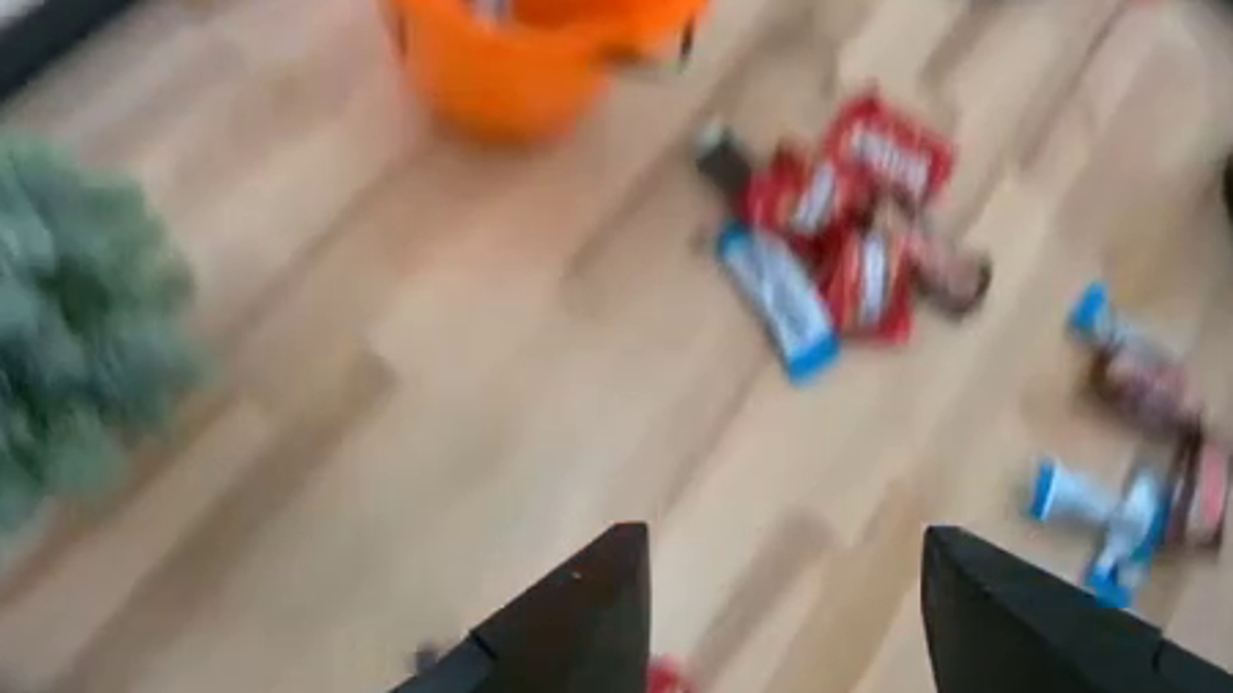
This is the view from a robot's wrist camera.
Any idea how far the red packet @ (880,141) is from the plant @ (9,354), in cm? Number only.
45
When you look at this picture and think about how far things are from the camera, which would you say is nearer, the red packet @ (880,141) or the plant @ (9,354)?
plant
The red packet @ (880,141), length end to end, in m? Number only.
0.08
